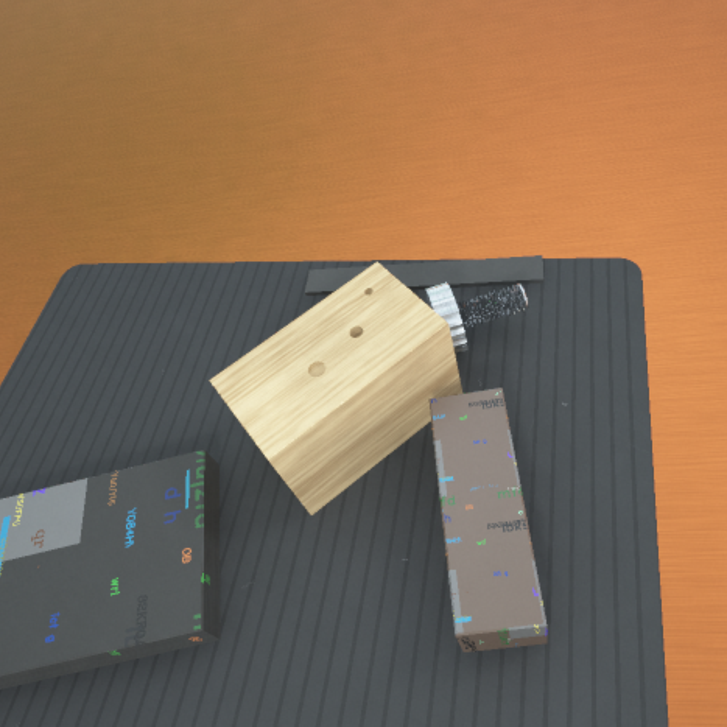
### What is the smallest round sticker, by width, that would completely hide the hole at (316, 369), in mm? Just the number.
8

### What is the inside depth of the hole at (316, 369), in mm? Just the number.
3

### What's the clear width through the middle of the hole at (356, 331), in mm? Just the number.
7

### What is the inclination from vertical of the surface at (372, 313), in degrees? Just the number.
90

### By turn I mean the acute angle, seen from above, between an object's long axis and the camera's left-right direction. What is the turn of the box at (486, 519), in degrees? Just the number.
88

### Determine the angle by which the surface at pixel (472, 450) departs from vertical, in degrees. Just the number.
90

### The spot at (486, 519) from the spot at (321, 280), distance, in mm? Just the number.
196

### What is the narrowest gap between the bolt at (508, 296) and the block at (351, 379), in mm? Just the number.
5

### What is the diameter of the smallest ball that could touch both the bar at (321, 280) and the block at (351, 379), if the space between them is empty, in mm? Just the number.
34

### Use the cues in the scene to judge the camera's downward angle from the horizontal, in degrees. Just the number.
53

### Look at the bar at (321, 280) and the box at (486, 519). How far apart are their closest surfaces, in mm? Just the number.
89

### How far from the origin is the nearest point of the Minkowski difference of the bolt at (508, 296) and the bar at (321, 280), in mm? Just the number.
21

